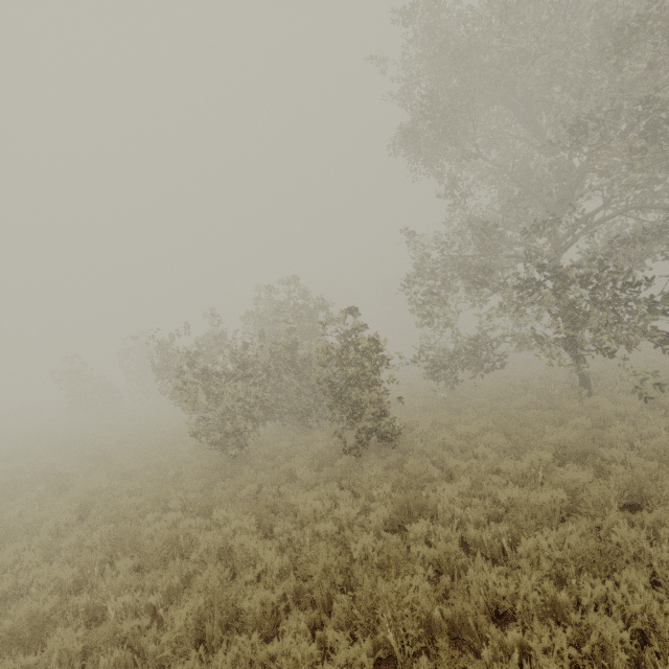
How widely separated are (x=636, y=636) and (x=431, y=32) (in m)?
16.1

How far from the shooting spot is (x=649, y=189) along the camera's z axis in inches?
502

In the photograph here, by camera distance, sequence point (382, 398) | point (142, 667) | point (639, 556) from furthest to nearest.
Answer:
1. point (382, 398)
2. point (639, 556)
3. point (142, 667)

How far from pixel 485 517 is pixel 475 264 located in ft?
32.7

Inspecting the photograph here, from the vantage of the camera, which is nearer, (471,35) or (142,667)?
(142,667)

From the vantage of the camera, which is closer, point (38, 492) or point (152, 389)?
point (38, 492)

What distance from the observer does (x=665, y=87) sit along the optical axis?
7945 mm

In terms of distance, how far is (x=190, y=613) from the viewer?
435 centimetres

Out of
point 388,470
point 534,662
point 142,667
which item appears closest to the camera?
point 534,662

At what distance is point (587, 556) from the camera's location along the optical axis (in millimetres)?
4418

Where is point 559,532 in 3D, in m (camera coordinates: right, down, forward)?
(3.48, 3.06, 5.17)

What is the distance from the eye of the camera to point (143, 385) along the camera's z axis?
1260 inches

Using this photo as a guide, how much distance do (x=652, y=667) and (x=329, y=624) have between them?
11.0 feet

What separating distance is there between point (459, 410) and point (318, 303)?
8193mm

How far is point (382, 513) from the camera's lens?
648cm

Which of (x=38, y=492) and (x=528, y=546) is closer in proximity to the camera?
(x=528, y=546)

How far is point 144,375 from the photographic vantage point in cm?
3250

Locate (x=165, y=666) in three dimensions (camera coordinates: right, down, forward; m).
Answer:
(-2.14, 4.20, 4.23)

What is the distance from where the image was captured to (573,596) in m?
4.06

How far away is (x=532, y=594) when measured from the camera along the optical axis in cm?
395

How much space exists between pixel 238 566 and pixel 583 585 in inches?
194
